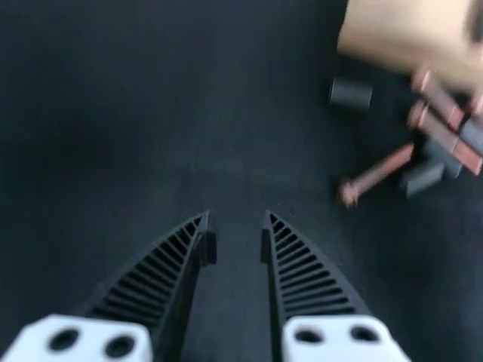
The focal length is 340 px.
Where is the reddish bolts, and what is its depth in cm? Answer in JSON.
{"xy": [377, 172], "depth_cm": 29.1}
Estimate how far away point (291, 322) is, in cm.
7.8
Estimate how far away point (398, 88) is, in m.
0.312
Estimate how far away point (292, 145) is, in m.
0.306
